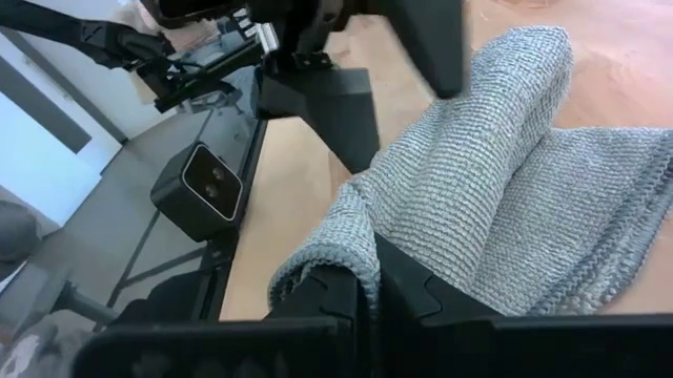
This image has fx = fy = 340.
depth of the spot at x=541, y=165 It's 12.7 centimetres away.
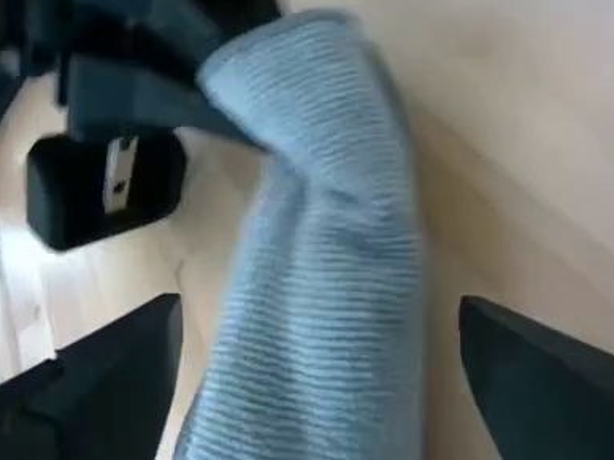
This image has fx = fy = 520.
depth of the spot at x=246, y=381 It's 13.0 centimetres away.
